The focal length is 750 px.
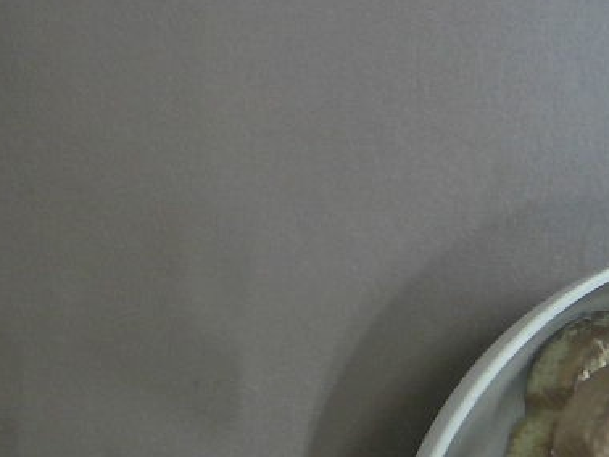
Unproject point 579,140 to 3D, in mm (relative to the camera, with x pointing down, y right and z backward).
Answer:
(-28, 87, -242)

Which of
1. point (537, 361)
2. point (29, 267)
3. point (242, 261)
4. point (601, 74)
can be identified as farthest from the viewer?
point (601, 74)

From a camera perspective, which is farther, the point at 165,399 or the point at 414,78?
the point at 414,78

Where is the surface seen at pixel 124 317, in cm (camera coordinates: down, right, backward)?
(2.3, -4.6, -18.9)

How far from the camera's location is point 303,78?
202 mm

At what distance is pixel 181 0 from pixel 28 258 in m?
0.074

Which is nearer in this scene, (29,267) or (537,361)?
(29,267)

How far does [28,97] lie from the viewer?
175 mm

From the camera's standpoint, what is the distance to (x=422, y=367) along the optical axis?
0.226m

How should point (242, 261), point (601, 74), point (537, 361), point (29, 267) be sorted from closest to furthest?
point (29, 267), point (242, 261), point (537, 361), point (601, 74)

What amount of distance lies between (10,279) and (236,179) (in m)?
0.062

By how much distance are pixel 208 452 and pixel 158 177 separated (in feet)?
0.248

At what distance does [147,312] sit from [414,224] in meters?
0.082

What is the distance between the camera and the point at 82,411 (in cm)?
18.7

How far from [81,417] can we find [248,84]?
9.6 cm

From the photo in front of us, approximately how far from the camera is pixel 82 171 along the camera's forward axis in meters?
0.181

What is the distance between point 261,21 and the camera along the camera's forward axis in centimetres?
19.6

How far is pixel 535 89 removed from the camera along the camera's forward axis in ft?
0.765

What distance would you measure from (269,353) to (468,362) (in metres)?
0.066

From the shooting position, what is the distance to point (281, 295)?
0.206m

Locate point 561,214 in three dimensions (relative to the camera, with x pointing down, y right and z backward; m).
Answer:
(-0.004, 0.081, -0.242)

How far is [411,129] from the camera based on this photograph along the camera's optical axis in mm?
217

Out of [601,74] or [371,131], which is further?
[601,74]
